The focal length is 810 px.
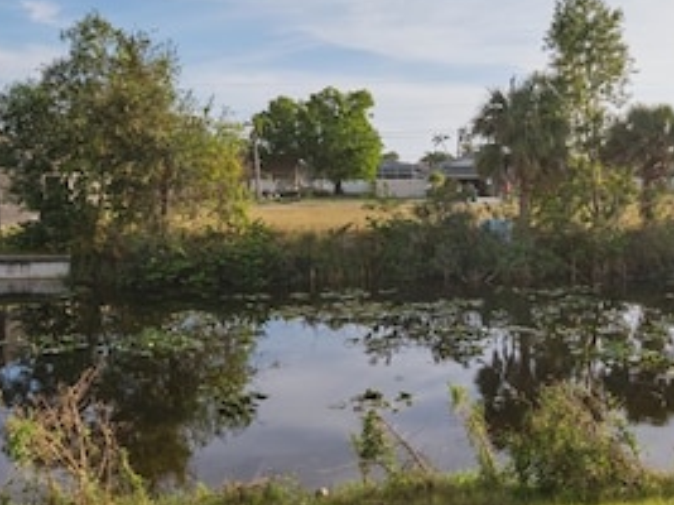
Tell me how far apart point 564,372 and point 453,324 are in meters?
5.26

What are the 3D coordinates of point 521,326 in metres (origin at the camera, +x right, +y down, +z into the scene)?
(4.28, 1.73, 18.27)

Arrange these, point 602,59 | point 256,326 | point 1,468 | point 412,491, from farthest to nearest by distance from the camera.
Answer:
point 602,59
point 256,326
point 1,468
point 412,491

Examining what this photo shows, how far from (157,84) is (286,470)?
19.6 meters

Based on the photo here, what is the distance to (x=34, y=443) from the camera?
8.52 metres

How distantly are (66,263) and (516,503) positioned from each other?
21.9 m

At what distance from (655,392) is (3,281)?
20.6m

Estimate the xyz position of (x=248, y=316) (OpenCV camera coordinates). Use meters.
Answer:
(-2.14, 1.67, 21.43)

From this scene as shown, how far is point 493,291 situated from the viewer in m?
23.8

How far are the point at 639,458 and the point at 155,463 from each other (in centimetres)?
590

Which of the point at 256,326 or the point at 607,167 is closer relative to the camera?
the point at 256,326

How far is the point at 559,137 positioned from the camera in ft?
81.9

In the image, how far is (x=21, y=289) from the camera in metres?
26.3

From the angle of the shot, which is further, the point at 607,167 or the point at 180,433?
the point at 607,167

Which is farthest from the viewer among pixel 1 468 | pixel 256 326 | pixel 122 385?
pixel 256 326

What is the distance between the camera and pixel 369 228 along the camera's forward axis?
26575 millimetres

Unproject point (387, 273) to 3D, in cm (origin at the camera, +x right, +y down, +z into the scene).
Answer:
(167, 69, 2556)

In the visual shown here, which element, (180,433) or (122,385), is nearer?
(180,433)

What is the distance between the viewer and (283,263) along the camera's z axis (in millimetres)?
25877

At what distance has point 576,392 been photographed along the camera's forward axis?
348 inches

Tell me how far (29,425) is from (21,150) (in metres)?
21.3

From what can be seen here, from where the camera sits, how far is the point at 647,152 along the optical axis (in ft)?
95.4

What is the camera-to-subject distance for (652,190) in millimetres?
26631
